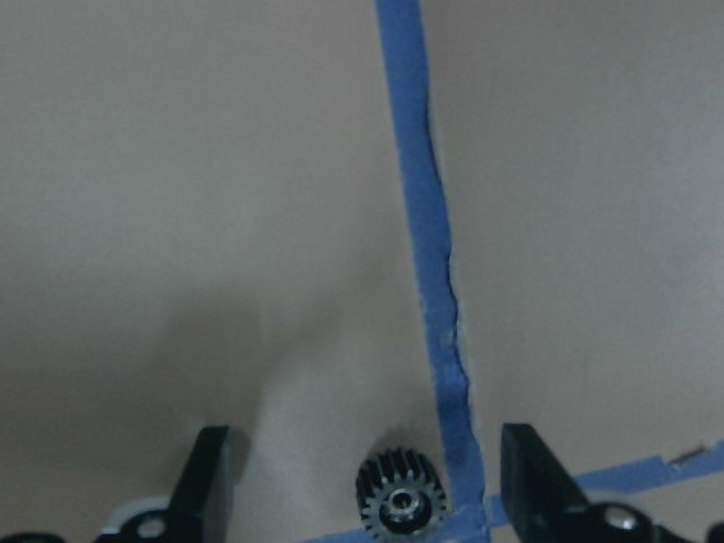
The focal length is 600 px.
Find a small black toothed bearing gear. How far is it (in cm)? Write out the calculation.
Position in the image: (401, 497)
Edge pixels: (360, 510), (439, 484)
Apparent size = √((439 - 360)² + (510 - 484)²) = 83 px
True size ≈ 2.1 cm
Distance = focal length × true size / apparent size = 600 × 2.1 / 83 = 15.2 cm
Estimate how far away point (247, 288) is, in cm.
14.4
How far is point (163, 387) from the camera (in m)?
0.147
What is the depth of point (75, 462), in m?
0.149
